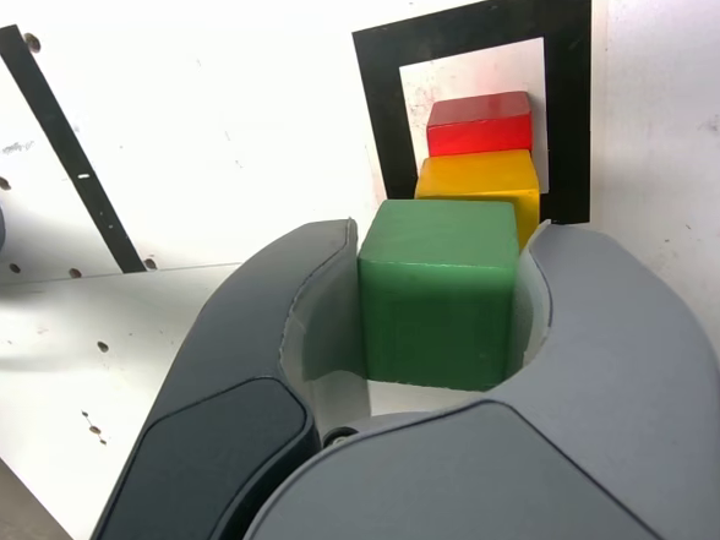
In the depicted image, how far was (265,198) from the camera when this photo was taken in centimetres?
26.5

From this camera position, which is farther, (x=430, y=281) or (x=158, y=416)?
(x=430, y=281)

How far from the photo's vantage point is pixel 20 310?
1.192 ft

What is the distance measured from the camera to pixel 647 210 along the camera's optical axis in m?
0.22

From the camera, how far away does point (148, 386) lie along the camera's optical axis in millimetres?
380

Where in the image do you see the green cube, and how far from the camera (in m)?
(438,293), 0.115 m

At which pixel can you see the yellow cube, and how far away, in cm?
(483, 184), 16.1 cm

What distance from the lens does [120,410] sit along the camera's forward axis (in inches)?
16.06

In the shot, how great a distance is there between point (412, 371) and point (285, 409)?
0.207 feet

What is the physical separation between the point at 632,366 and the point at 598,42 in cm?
17.5

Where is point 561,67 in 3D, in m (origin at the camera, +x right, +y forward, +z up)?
(0.085, 0.200, 0.085)

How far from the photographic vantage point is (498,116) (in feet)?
0.59

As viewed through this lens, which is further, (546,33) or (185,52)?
(185,52)

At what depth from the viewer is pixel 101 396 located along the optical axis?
40.3 cm

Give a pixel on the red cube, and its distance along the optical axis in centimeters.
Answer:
(480,123), 18.1 centimeters

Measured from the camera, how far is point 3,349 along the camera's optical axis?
1.299ft

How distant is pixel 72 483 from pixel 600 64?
592 mm

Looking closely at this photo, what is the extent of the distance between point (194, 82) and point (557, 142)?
0.18m

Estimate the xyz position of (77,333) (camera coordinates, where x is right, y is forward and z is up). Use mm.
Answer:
(-216, 363, -49)

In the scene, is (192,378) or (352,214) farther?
(352,214)
